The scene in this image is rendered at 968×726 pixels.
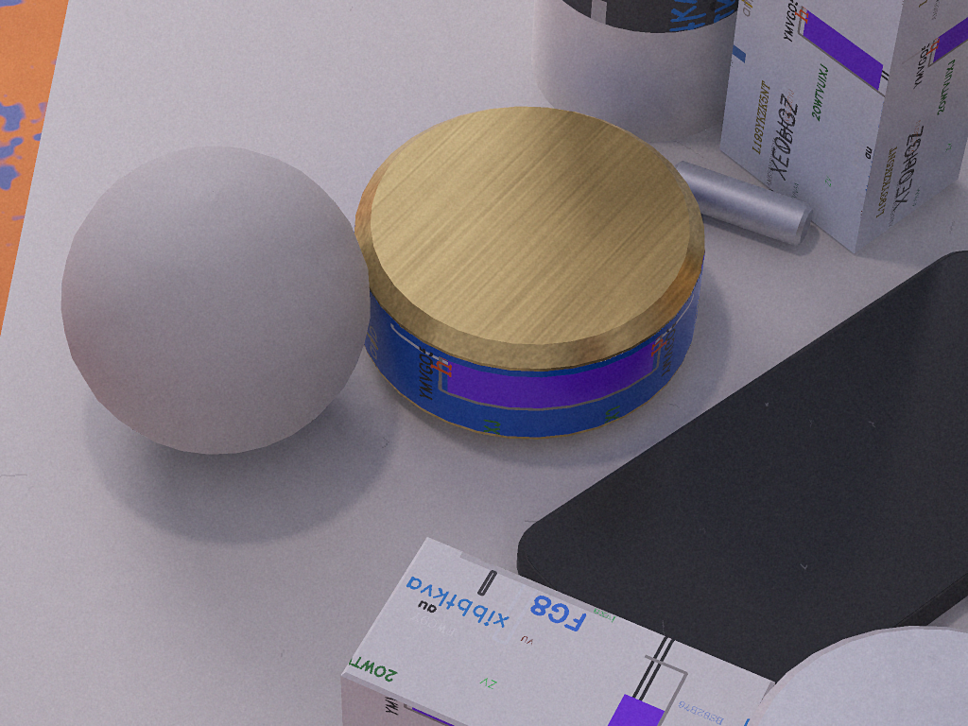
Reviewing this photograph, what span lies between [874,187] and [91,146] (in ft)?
0.672

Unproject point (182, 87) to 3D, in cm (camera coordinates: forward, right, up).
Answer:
(71.6, -8.1, 7.4)

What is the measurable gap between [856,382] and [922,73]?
76 millimetres

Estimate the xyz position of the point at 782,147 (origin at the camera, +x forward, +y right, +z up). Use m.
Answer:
(0.683, 0.076, 0.055)

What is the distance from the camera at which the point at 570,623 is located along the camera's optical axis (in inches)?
21.48

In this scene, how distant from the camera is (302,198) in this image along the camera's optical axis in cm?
60.5

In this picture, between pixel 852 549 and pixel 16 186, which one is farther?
pixel 16 186

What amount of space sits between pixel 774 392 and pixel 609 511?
5.5 centimetres

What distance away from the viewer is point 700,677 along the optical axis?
53.8 centimetres

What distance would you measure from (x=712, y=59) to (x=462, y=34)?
0.078 metres

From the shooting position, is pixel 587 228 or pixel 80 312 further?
pixel 587 228

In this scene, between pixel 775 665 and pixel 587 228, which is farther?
pixel 587 228

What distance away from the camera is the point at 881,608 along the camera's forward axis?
60.5 centimetres

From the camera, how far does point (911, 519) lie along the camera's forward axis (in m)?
0.621

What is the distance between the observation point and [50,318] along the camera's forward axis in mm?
665

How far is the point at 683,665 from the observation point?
1.771ft

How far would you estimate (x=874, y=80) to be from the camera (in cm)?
63.8
